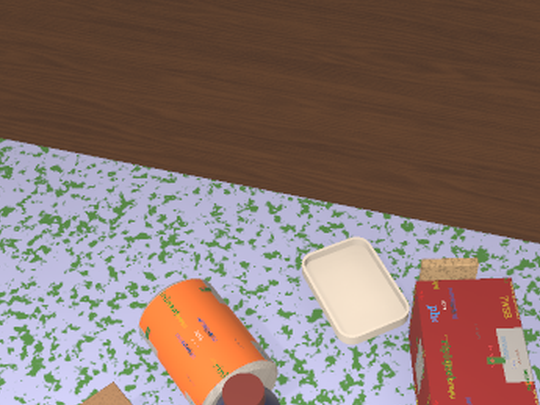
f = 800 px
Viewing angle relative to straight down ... 42°
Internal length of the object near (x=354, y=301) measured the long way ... 10.0 cm
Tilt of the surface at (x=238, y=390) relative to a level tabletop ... 0°
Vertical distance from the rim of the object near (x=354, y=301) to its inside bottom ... 0.9 cm
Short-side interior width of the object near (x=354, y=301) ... 6.7 cm
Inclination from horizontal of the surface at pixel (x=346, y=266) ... 0°
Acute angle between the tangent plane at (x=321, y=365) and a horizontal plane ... 0°
